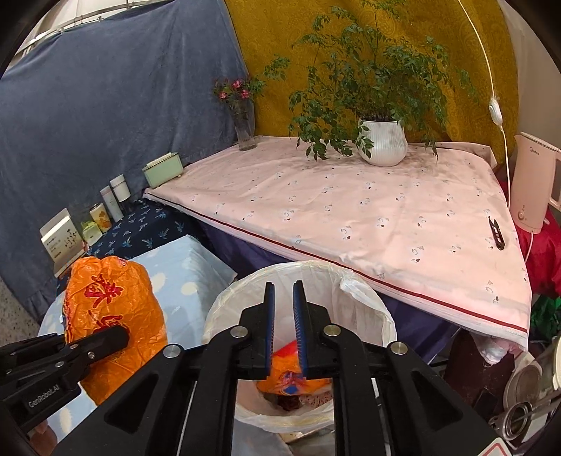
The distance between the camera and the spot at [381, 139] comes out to 51 centimeters.
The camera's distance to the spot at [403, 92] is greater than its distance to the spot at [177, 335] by 9 centimeters.
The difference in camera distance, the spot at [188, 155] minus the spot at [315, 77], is 50 centimeters.
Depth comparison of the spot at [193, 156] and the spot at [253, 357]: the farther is the spot at [193, 156].
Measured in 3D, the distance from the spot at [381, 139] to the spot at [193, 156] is 100 centimeters.
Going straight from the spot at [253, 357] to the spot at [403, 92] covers 58 centimeters.
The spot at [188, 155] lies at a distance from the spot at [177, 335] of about 107 centimeters.
